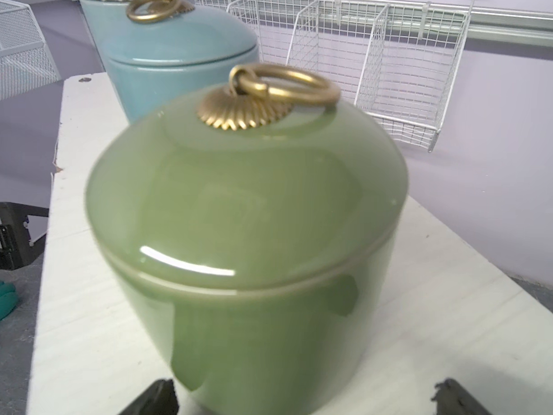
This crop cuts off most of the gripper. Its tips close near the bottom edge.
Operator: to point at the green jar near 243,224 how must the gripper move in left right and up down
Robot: left 0.5 inches and up 2.4 inches
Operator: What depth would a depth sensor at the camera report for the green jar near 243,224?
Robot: 2.3 inches
